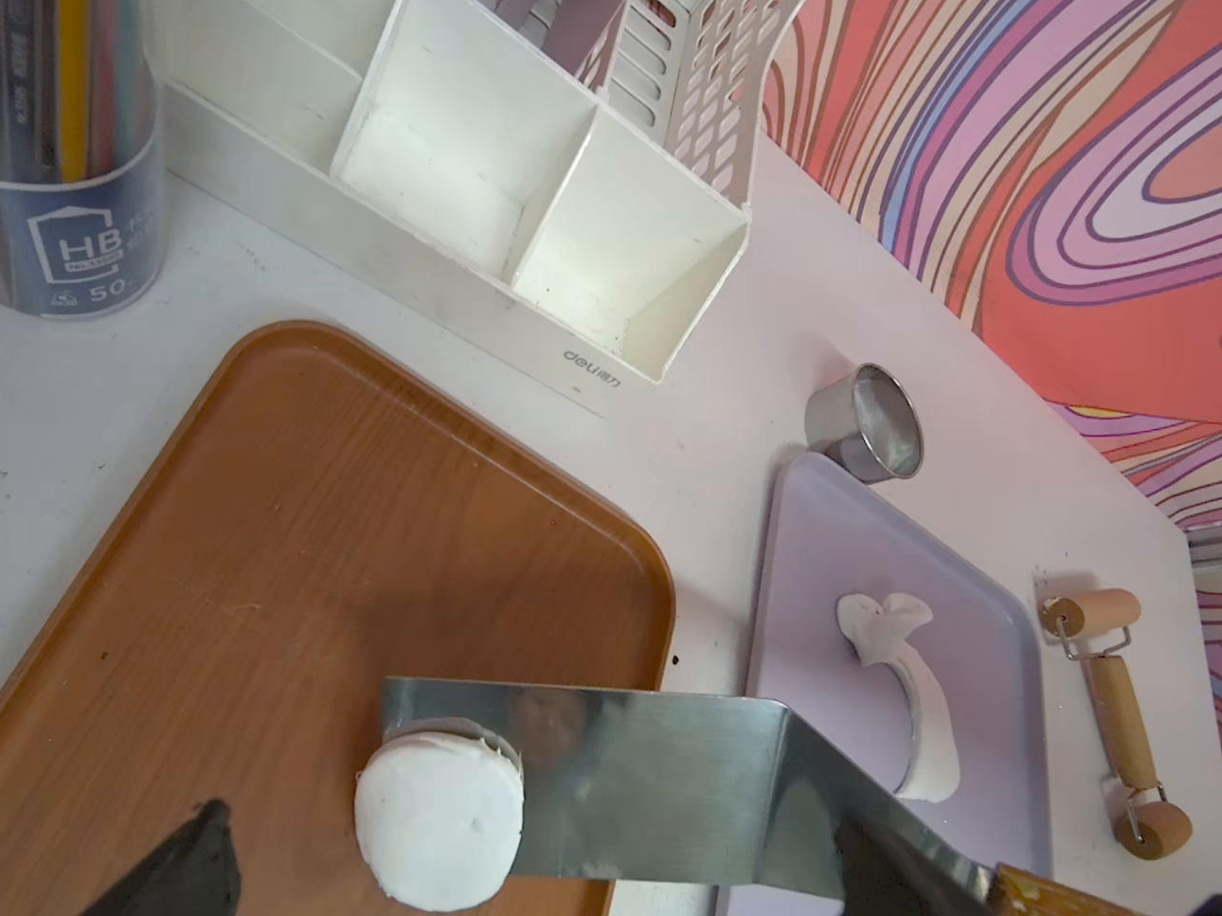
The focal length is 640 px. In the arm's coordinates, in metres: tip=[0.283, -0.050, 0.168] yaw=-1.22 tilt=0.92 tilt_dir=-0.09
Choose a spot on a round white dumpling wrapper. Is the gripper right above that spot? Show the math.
Round white dumpling wrapper: pixel (440, 827)
Spot straight below the gripper: (311, 785)
Offset right in the picture ≈ 0.030 m
Offset up in the picture ≈ -0.010 m
Picture right, in the arm's axes = (cos(yaw), sin(yaw)) = (cos(-1.22), sin(-1.22)) = (0.344, -0.939)
Picture up, in the arm's axes = (-sin(yaw), cos(yaw)) = (0.939, 0.344)
Move = offset right × picture right + offset up × picture up = 0.030 × (0.344, -0.939) + (-0.010) × (0.939, 0.344) = (0.001, -0.032) m
Target = tip + move = (0.283, -0.050) + (0.001, -0.032) = (0.284, -0.082) m
Length of the move = √(0.001² + (-0.032)²) = 0.032 m
Lined up (within 0.02 m)? 0.032 ≥ 0.02, so no
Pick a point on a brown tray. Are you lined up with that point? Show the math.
Brown tray: pixel (254, 547)
Spot straight below the gripper: (311, 785)
Offset right in the picture ≈ -0.028 m
Offset up in the picture ≈ 0.076 m
Picture right, in the arm's axes = (cos(yaw), sin(yaw)) = (cos(-1.22), sin(-1.22)) = (0.344, -0.939)
Picture up, in the arm's axes = (-sin(yaw), cos(yaw)) = (0.939, 0.344)
Move = offset right × picture right + offset up × picture up = -0.028 × (0.344, -0.939) + 0.076 × (0.939, 0.344) = (0.062, 0.052) m
Target = tip + move = (0.283, -0.050) + (0.062, 0.052) = (0.345, 0.002) m
Length of the move = √(0.062² + 0.052²) = 0.081 m
Lined up (within 0.02 m)? 0.081 ≥ 0.02, so no
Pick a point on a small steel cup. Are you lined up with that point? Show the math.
Small steel cup: pixel (865, 422)
Spot straight below the gripper: (311, 785)
Offset right in the picture ≈ 0.302 m
Offset up in the picture ≈ 0.183 m
Picture right, in the arm's axes = (cos(yaw), sin(yaw)) = (cos(-1.22), sin(-1.22)) = (0.344, -0.939)
Picture up, in the arm's axes = (-sin(yaw), cos(yaw)) = (0.939, 0.344)
Move = offset right × picture right + offset up × picture up = 0.302 × (0.344, -0.939) + 0.183 × (0.939, 0.344) = (0.276, -0.221) m
Target = tip + move = (0.283, -0.050) + (0.276, -0.221) = (0.559, -0.271) m
Length of the move = √(0.276² + (-0.221)²) = 0.354 m
Lined up (within 0.02 m)? 0.354 ≥ 0.02, so no
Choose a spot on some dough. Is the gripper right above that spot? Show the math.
Dough: pixel (931, 731)
Spot straight below the gripper: (311, 785)
Offset right in the picture ≈ 0.369 m
Offset up in the picture ≈ 0.015 m
Picture right, in the arm's axes = (cos(yaw), sin(yaw)) = (cos(-1.22), sin(-1.22)) = (0.344, -0.939)
Picture up, in the arm's axes = (-sin(yaw), cos(yaw)) = (0.939, 0.344)
Move = offset right × picture right + offset up × picture up = 0.369 × (0.344, -0.939) + 0.015 × (0.939, 0.344) = (0.141, -0.341) m
Target = tip + move = (0.283, -0.050) + (0.141, -0.341) = (0.424, -0.391) m
Length of the move = √(0.141² + (-0.341)²) = 0.369 m
Lined up (within 0.02 m)? 0.369 ≥ 0.02, so no
